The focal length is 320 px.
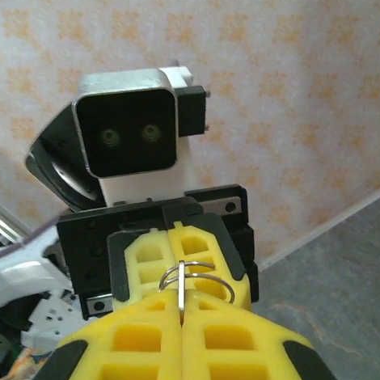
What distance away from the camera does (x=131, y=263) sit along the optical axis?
12.6cm

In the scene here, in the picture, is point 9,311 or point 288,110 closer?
point 9,311

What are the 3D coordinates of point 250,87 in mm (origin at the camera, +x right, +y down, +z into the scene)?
(113, -191, 588)

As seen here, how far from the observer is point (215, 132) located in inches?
24.57

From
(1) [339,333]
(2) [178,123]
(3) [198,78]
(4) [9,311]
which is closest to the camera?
(2) [178,123]

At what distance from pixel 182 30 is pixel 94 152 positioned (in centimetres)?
48.3

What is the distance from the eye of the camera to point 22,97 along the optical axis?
59.0 cm

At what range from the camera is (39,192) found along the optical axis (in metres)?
0.682

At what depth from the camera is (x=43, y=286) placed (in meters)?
0.364

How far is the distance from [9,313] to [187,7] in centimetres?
53.7

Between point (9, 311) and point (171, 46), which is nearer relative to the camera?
point (9, 311)

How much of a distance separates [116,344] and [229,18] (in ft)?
1.891

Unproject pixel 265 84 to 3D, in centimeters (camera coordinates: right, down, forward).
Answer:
(14.0, -19.6, 58.5)

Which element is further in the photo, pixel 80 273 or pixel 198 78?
pixel 198 78

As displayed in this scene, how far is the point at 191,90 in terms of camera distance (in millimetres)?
143

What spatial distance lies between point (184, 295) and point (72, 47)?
0.584 metres

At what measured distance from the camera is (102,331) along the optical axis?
68mm

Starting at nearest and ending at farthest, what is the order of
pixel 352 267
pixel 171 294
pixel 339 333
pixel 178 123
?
pixel 171 294 < pixel 178 123 < pixel 339 333 < pixel 352 267

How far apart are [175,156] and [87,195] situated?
0.341 feet

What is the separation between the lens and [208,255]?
129 mm

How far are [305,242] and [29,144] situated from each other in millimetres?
593

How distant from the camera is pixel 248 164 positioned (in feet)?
2.150

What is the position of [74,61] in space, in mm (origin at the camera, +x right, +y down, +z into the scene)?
(-210, -232, 563)
